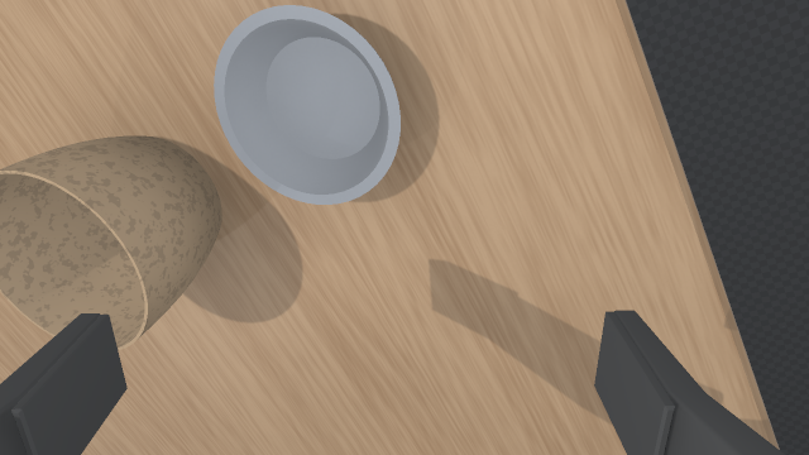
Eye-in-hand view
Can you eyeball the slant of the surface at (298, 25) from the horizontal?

62 degrees

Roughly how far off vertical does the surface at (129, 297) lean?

7 degrees

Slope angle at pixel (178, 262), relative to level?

86 degrees

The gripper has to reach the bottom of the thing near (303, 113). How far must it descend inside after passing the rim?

1.3 cm

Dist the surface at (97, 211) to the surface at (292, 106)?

6.4 cm

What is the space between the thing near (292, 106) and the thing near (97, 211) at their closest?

2.3 cm

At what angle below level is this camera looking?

56 degrees

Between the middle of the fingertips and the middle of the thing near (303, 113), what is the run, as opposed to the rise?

4.8 cm

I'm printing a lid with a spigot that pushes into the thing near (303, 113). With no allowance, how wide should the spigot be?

5.2 cm

